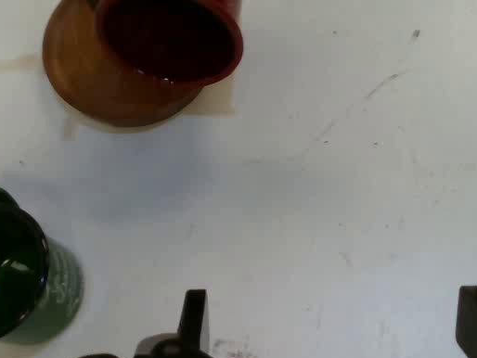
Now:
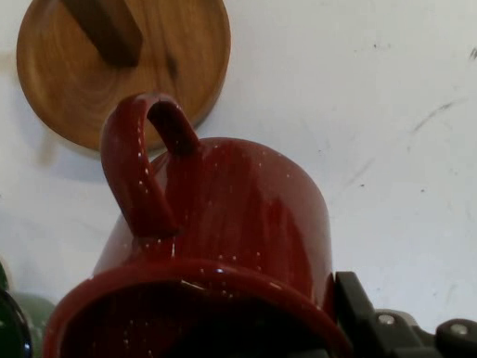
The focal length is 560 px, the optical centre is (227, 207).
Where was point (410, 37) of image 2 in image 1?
[363, 25]
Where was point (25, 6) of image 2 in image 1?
[49, 17]
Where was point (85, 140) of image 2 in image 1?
[96, 113]
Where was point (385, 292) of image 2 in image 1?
[346, 226]
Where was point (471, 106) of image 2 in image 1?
[414, 75]
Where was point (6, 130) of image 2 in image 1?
[32, 112]
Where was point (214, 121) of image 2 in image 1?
[203, 97]
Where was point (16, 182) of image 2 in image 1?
[39, 152]
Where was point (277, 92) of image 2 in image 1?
[255, 72]
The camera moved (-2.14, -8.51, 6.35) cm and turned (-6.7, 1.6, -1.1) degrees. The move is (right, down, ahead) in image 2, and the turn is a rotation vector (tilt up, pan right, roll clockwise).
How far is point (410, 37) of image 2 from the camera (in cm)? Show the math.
Match in image 1: (363, 25)
Lens distortion: small
Without the rotation = (363, 25) rotated by (6.7, -1.6, 1.1) degrees = (357, -46)
Disparity in y = -46 - 37 = -83 px
Pixels from centre = -46 - 207 = -253 px
Depth = (focal length × move down - pixels from centre × move ahead) / disparity = (560 × (-8.51) - (-253) × 6.35) / (-83) = (-4765.6 - (-1606.55)) / (-83) = -3159.05 / (-83) = 38.1 cm
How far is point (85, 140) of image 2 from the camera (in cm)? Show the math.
Match in image 1: (96, 113)
Lens distortion: small
Without the rotation = (96, 113) rotated by (6.7, -1.6, 1.1) degrees = (78, 40)
Disparity in y = 40 - 140 = -100 px
Pixels from centre = 40 - 207 = -167 px
Depth = (focal length × move down - pixels from centre × move ahead) / disparity = (560 × (-8.51) - (-167) × 6.35) / (-100) = (-4765.6 - (-1060.45)) / (-100) = -3705.15 / (-100) = 37.1 cm
